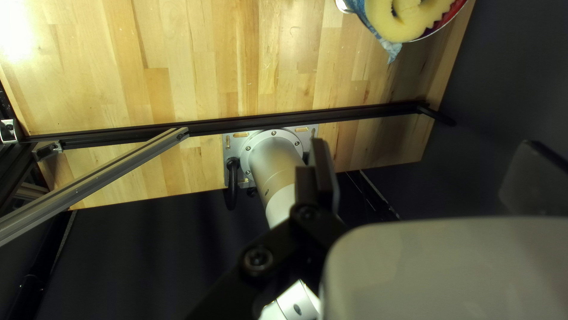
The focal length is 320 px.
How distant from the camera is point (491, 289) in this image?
0.063 m

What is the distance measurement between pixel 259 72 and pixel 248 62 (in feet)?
0.083

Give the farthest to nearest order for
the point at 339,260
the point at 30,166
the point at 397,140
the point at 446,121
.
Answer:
the point at 397,140 > the point at 446,121 > the point at 30,166 > the point at 339,260

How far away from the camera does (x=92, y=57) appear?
446mm

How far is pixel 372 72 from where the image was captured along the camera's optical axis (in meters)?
0.593

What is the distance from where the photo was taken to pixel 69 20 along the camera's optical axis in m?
0.414

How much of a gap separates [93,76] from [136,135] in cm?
10.6

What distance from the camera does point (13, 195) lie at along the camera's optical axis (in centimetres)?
38.9

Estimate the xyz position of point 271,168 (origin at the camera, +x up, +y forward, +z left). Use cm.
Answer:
(-1.4, 49.1, 2.0)

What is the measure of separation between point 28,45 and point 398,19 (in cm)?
46.4

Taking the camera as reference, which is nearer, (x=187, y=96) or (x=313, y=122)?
(x=187, y=96)

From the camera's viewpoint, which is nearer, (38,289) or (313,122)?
(313,122)

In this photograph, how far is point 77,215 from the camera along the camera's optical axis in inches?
33.25

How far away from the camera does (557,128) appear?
1.616 feet

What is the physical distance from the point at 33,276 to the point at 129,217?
0.232 m

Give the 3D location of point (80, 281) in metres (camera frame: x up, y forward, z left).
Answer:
(-0.267, 0.693, 0.448)

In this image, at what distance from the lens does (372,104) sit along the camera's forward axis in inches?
24.91

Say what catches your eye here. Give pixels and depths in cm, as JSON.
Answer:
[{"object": "metal bar", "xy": [99, 178], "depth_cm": 40.8}]
